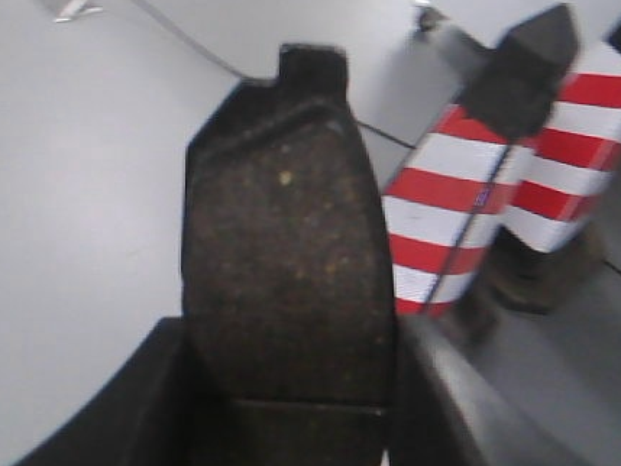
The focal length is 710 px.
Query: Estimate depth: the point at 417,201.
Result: approximately 118.7 centimetres
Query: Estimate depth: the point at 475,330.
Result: approximately 139.8 centimetres
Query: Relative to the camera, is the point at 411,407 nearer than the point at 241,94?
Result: yes
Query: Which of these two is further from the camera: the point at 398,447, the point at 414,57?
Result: the point at 414,57
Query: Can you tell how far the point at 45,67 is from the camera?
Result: approximately 165.7 centimetres
